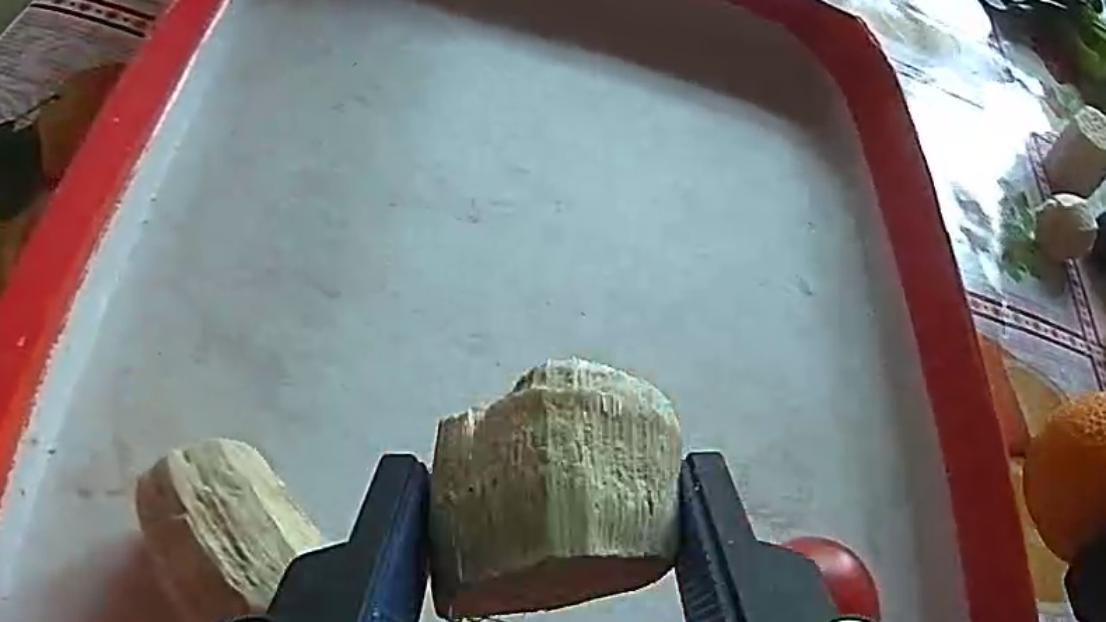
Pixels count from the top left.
Q1. Where, left or right, would the orange near (x=1099, y=464) be in a left-right mirrored copy of the picture?
A1. Left

Q2. Which way would you flick the orange near (x=1099, y=464), left or right from the camera's view, to shrink its gap to the beige cut chunk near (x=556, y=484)?
A2. Left

